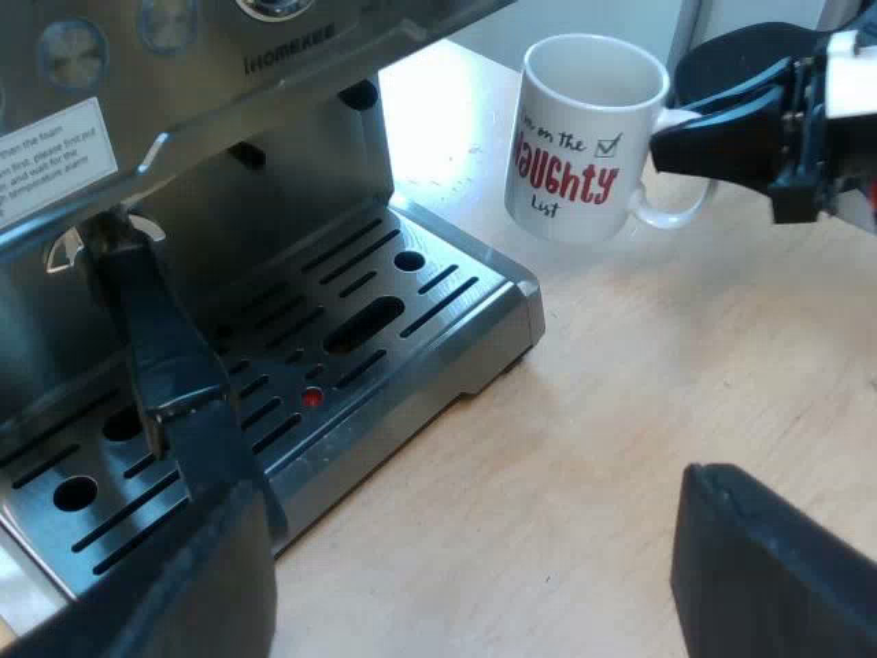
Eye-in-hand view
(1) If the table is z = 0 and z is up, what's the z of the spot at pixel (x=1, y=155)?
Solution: 25.3 cm
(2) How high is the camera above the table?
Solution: 38.2 cm
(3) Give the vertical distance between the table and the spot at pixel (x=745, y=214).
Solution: 0.0 cm
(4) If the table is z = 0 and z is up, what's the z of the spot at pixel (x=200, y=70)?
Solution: 25.3 cm
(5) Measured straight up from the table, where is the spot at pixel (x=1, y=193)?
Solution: 24.3 cm
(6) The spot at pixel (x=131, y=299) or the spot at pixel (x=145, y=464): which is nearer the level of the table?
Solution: The spot at pixel (x=145, y=464)
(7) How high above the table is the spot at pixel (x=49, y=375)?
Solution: 6.9 cm
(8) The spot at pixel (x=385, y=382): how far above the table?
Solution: 5.4 cm
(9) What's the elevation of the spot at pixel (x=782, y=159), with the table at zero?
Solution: 15.5 cm
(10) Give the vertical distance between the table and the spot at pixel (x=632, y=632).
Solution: 0.0 cm
